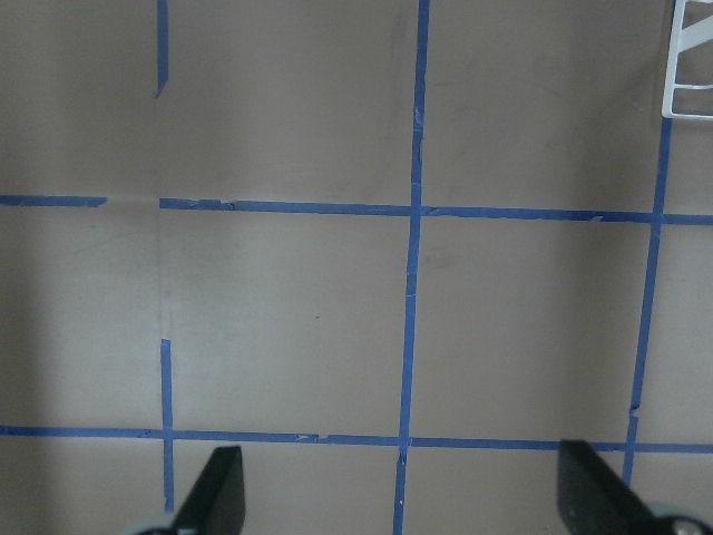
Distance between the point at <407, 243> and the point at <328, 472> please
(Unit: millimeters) Roughly 255 mm.
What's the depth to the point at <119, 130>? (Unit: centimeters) The depth is 49.6 cm.
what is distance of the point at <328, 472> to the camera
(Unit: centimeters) Depth: 54.6 cm.
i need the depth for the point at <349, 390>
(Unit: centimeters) The camera is 53.4 cm from the point at <349, 390>.
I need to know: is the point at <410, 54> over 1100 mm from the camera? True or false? false
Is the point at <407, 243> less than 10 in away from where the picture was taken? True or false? false
